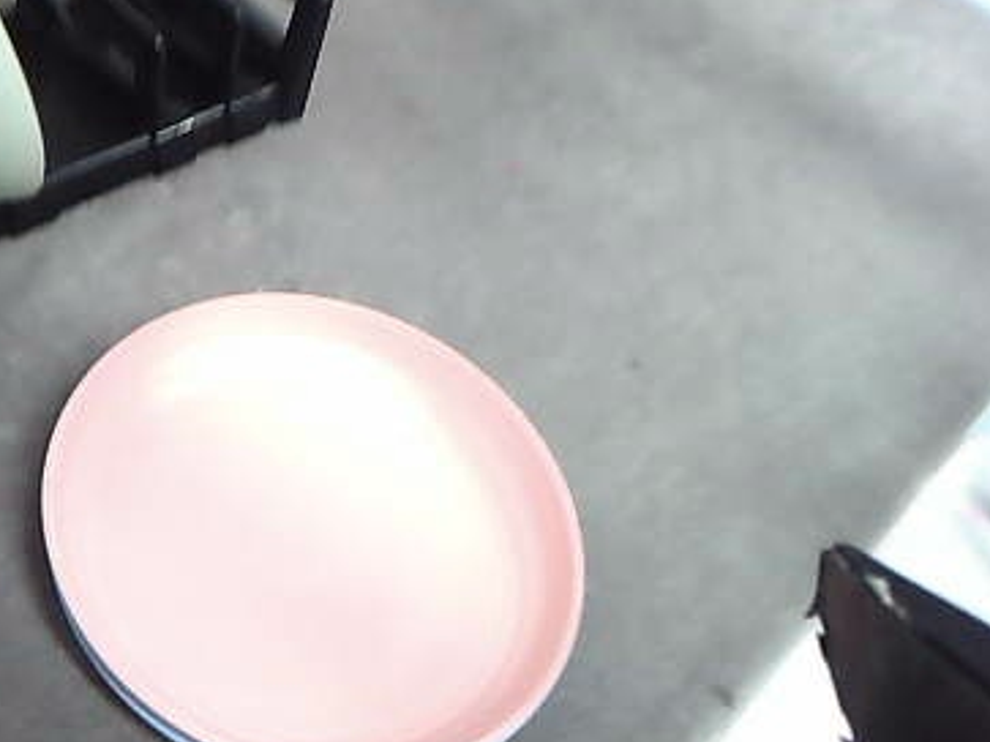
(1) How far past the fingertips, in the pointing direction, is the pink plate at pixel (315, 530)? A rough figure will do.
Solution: 0.30 metres
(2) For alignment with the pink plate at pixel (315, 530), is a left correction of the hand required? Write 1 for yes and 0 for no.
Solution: 1
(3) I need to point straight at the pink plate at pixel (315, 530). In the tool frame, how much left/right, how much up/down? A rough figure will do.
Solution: 0.02 metres to the left, 0.18 metres down
